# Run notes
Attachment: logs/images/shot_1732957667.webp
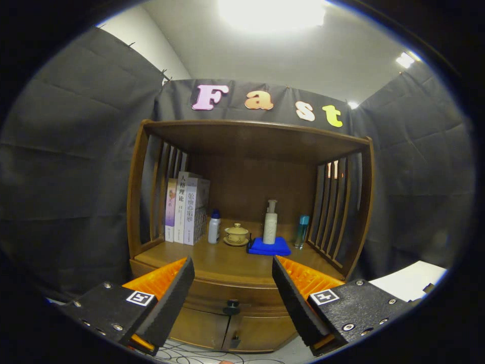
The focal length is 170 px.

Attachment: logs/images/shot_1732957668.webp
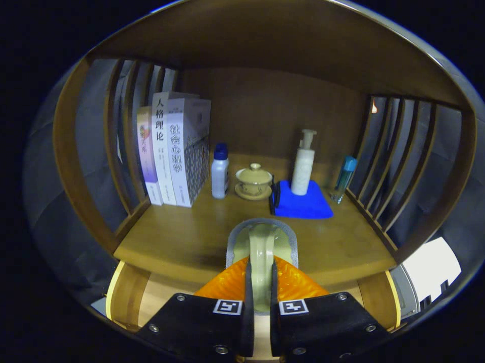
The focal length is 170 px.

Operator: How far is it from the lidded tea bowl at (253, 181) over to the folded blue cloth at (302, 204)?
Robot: 4.9 inches
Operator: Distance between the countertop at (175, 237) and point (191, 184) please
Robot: 5.2 inches
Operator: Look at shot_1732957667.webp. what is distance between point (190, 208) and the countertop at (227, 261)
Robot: 9.0 inches
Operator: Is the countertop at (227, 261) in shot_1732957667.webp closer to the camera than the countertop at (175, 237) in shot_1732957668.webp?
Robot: no
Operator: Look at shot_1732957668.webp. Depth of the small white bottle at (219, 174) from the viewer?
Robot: 13.5 inches
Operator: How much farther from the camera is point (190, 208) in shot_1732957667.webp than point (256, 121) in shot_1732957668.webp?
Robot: 4.8 inches
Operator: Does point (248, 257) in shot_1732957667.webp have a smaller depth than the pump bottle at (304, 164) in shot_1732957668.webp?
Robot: no
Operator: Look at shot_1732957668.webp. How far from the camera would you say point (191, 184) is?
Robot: 13.4 inches
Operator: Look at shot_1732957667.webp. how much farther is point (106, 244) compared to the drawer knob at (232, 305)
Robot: 14.7 inches
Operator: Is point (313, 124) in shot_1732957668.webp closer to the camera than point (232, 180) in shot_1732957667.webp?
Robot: yes
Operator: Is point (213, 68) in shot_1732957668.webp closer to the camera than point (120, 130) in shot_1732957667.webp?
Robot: yes
